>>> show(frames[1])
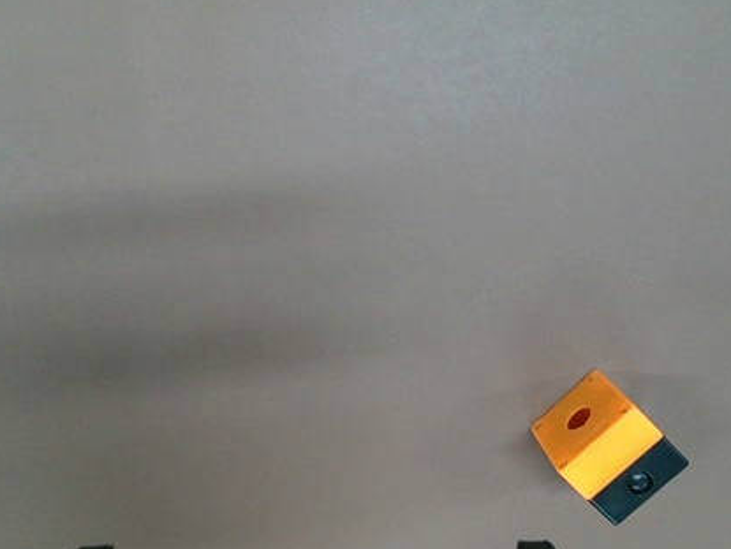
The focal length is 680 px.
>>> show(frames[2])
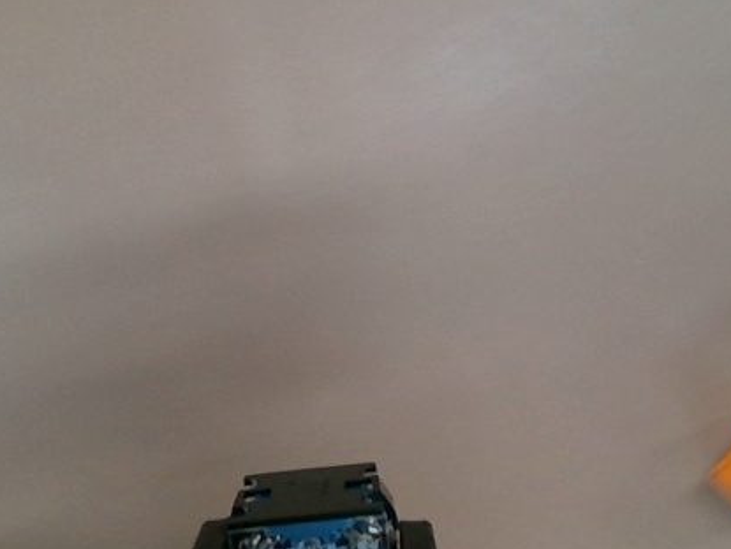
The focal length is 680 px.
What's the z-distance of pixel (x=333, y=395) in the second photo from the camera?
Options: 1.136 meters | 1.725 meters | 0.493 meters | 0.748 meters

0.493 meters

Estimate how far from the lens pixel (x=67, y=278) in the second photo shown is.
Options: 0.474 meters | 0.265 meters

0.474 meters

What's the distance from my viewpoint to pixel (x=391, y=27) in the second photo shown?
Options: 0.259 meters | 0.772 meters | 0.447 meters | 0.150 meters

0.447 meters

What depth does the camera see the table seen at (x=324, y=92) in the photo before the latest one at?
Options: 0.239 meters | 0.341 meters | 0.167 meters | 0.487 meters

0.487 meters

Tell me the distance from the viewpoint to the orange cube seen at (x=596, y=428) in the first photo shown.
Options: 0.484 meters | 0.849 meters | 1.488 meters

0.484 meters

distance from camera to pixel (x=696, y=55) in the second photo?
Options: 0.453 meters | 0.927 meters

0.453 meters

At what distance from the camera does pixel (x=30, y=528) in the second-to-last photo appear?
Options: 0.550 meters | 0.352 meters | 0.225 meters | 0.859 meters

0.550 meters

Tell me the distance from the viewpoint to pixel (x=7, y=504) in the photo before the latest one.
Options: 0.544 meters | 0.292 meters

0.544 meters

